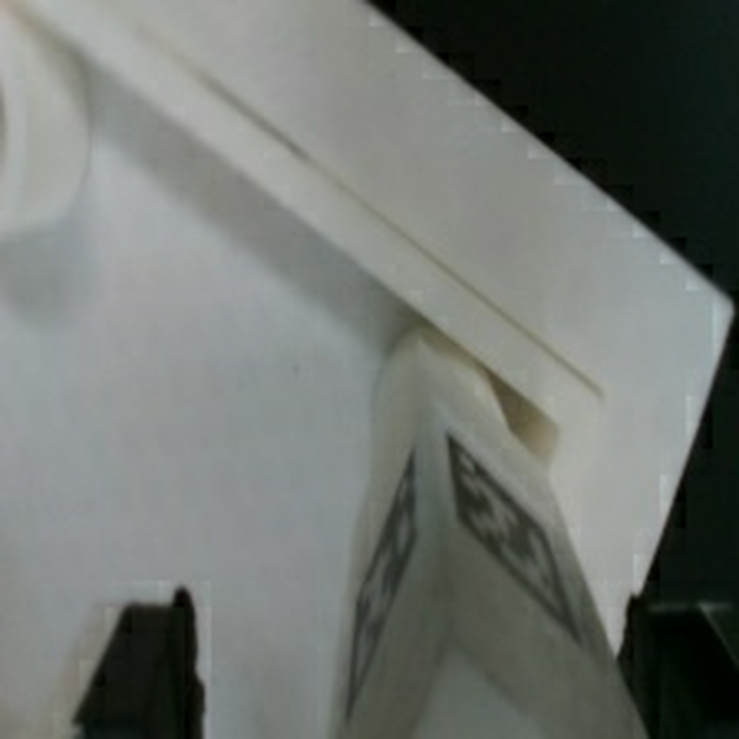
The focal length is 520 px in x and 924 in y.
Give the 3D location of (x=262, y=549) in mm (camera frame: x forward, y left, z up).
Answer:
(144, 31, -29)

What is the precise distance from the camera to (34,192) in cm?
11.3

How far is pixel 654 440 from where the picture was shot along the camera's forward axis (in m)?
0.110

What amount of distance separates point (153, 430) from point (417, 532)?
99mm

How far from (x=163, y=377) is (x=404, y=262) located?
0.071 metres

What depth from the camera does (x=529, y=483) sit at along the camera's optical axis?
0.098 meters

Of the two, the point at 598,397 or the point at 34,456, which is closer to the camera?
the point at 598,397

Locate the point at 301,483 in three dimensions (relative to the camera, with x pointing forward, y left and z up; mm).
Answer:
(141, 20, -18)

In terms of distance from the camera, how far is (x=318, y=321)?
13.4cm

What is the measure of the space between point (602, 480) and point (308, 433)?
0.235 ft

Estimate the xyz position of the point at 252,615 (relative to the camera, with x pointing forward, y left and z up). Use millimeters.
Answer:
(147, 35, -40)

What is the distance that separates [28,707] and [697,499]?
19.5 centimetres

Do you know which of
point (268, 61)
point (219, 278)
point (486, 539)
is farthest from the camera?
point (219, 278)

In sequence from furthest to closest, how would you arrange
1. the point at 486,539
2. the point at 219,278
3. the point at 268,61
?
the point at 219,278 > the point at 268,61 > the point at 486,539

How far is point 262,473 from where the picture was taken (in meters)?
0.141

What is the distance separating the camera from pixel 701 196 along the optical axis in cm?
13.0

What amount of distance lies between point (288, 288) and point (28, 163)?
0.057m

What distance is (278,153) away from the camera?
104 millimetres

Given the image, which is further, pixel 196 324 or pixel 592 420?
pixel 196 324

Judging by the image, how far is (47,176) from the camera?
4.57 inches

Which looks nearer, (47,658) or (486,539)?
(486,539)

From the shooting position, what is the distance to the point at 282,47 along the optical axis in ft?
0.334
